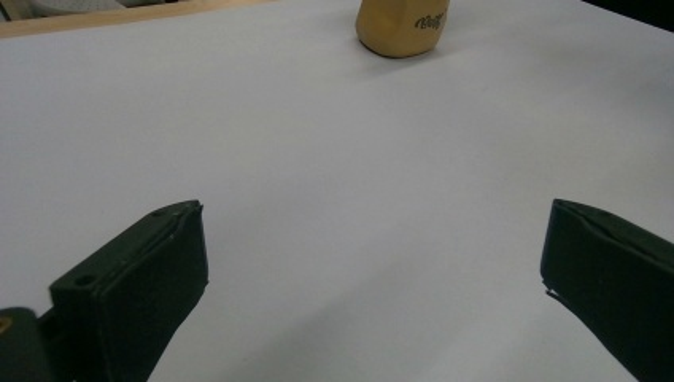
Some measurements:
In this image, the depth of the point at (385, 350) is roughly 14 centimeters.
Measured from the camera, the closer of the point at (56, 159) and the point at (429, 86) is the point at (56, 159).
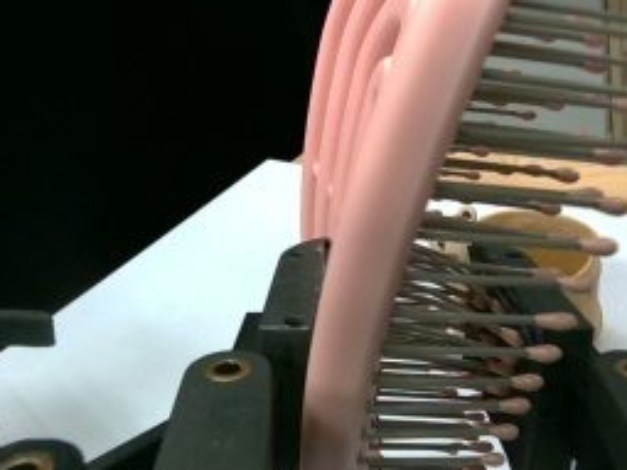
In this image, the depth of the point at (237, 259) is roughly 52 centimeters.
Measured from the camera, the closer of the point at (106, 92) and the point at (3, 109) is the point at (3, 109).
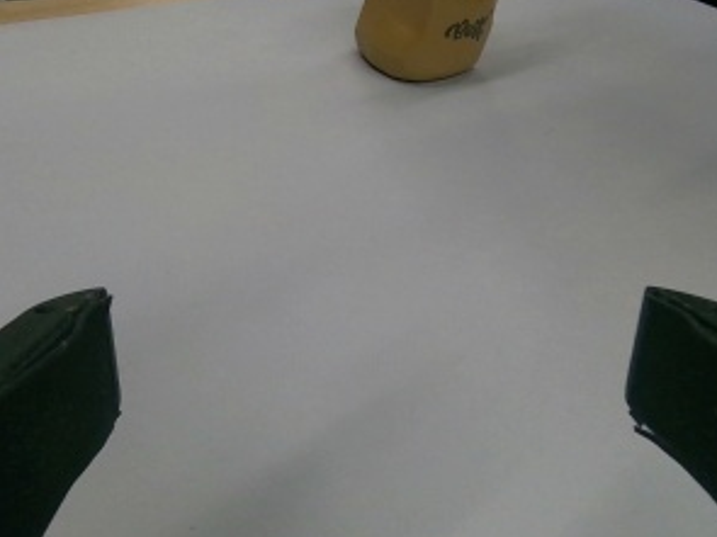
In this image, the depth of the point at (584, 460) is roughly 17 centimeters.
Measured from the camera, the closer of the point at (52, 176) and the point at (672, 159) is the point at (52, 176).
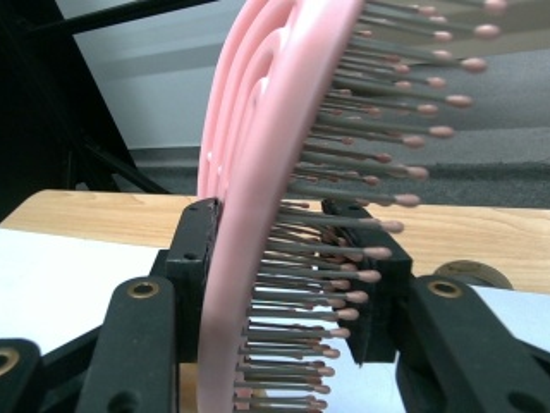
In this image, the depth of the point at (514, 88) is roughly 156 centimeters.
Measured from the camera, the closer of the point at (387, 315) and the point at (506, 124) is the point at (387, 315).
